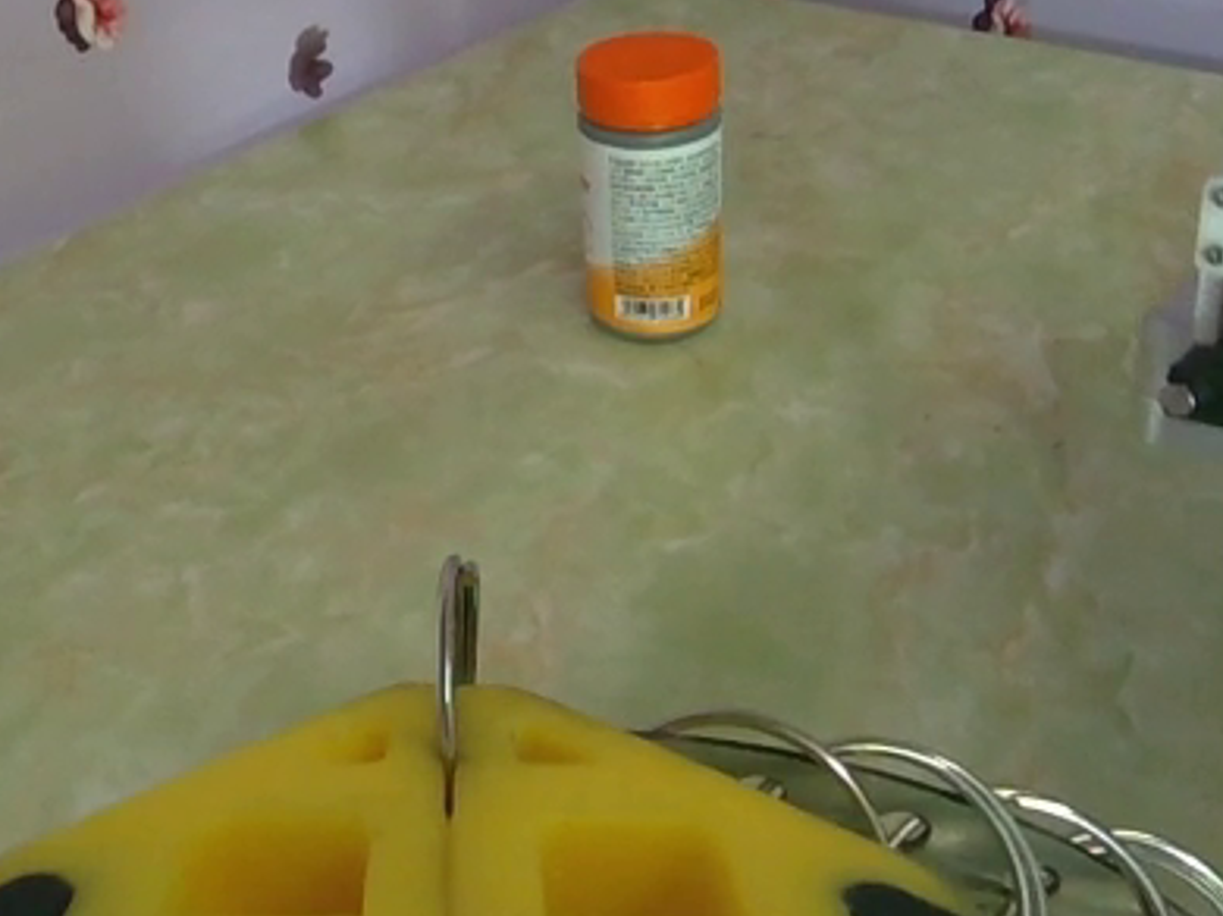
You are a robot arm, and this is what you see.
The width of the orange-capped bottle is 1.9 inches.
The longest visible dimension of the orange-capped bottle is 4.5 inches.
